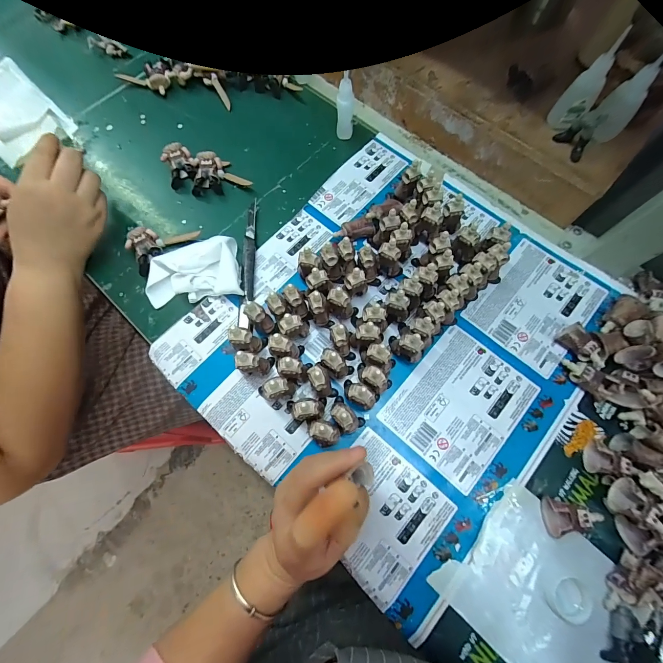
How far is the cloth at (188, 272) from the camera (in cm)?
35.6
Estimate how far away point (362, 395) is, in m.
0.290
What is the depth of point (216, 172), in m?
0.400
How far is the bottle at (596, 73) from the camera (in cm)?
32.4
